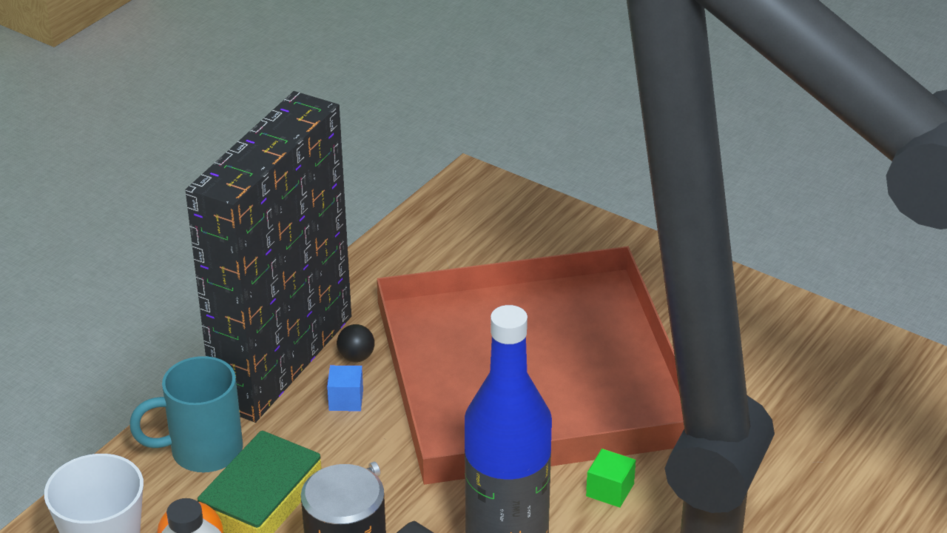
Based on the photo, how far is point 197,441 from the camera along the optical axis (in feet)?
5.97

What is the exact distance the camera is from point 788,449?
1866 mm

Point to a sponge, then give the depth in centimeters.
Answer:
(261, 484), 178.4 centimeters

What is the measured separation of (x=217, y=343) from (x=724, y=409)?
56.5 cm

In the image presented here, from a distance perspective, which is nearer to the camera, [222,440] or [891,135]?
[891,135]

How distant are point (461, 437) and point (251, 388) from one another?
8.46 inches

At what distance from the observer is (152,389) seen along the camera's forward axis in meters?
3.25

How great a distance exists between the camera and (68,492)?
1.74m

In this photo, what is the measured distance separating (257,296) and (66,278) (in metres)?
1.75

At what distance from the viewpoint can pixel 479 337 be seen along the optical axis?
2.00m

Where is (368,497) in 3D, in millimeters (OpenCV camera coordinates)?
(-93, 204, 1663)

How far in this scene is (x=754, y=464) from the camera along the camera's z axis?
1555 mm

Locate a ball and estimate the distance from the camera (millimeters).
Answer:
[355,343], 1945 millimeters

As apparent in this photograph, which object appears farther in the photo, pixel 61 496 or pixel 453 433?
pixel 453 433

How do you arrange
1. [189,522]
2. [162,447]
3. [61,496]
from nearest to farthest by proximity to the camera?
[189,522], [61,496], [162,447]

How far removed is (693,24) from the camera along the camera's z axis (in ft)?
4.38

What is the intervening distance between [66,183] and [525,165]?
35.88 inches

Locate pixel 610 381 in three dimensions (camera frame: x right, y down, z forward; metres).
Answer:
(0.141, 0.119, 1.942)

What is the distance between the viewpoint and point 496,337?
1.56 metres
